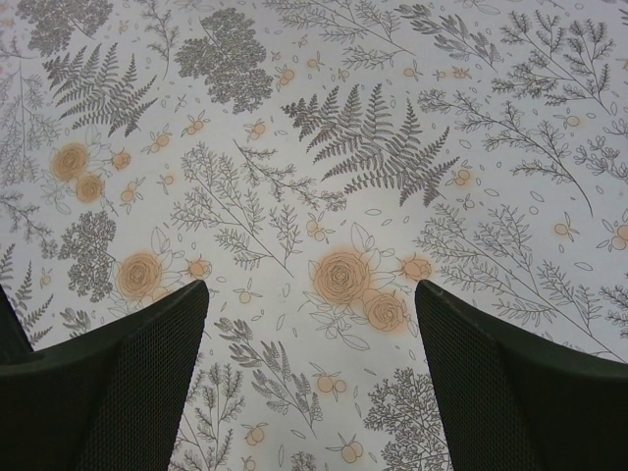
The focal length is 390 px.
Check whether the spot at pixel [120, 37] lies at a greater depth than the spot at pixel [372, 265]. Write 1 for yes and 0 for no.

1

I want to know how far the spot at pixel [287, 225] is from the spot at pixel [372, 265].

7.6 cm

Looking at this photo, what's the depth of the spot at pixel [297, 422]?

27.0 cm

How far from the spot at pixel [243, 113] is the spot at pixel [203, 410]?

25.1 cm

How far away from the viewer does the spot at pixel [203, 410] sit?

28.3 cm

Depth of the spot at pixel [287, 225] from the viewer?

31.2 cm

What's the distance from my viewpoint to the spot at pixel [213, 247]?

31.8 cm

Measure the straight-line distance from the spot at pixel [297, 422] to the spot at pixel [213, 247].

14.9 cm

